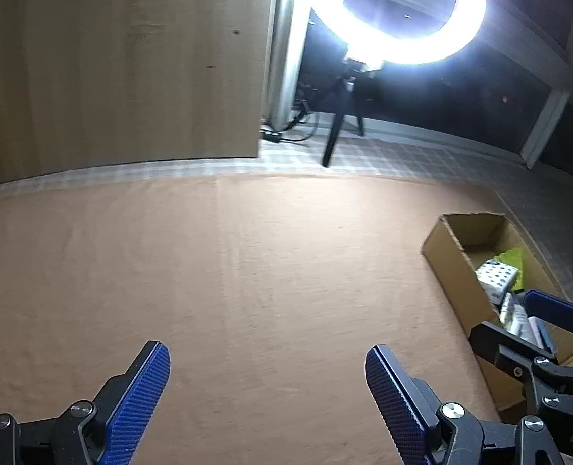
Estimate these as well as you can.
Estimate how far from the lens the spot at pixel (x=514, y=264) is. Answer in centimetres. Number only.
34.9
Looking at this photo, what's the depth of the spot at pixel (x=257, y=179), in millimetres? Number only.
456
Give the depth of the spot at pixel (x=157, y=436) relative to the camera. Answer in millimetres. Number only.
198
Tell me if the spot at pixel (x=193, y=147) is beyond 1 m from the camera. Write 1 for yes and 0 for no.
0
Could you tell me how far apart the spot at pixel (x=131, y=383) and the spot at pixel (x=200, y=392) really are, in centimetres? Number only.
18.5
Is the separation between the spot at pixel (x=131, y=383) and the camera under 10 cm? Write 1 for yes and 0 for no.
1
